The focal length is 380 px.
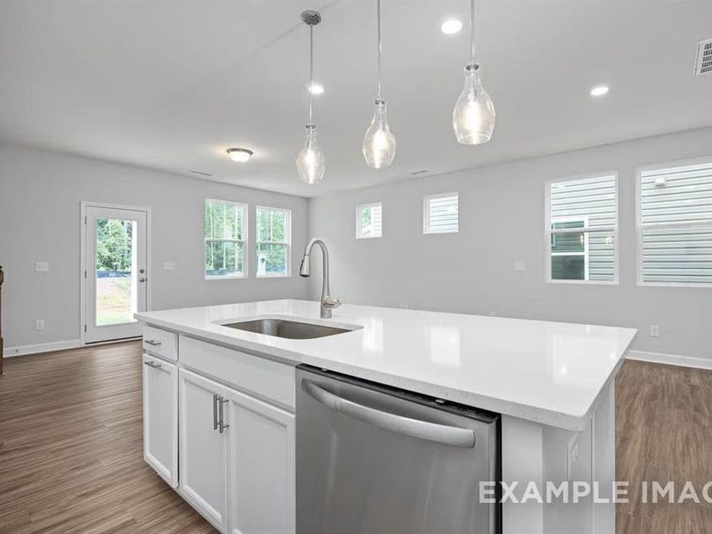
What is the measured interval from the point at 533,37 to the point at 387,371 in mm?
2506

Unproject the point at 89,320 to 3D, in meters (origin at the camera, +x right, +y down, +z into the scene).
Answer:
(-3.61, 0.73, 5.25)

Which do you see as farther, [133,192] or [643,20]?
[133,192]

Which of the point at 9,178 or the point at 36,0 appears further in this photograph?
the point at 9,178

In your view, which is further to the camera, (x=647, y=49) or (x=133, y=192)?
(x=133, y=192)

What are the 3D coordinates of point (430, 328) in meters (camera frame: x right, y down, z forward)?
(0.31, 0.26, 1.54)

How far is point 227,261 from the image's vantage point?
6.89 m

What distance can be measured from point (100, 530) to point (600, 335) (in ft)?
7.30

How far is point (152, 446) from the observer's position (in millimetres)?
1986

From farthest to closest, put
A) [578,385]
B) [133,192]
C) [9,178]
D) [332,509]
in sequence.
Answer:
[133,192] → [9,178] → [332,509] → [578,385]

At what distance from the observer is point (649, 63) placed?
2.67m

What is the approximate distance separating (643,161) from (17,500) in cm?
600

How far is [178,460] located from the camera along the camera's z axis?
69.3 inches

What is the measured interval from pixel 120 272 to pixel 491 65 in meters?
5.45

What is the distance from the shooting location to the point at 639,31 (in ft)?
7.55

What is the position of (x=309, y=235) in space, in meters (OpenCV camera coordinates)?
(-1.01, -0.69, 8.29)

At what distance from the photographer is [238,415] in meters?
1.43

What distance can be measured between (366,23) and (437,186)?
13.3 feet

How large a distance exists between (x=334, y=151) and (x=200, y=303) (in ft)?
11.5

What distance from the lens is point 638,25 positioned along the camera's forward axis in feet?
7.35

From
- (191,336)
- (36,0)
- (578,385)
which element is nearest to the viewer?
(578,385)

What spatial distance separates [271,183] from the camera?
6744 mm

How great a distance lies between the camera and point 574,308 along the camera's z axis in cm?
472
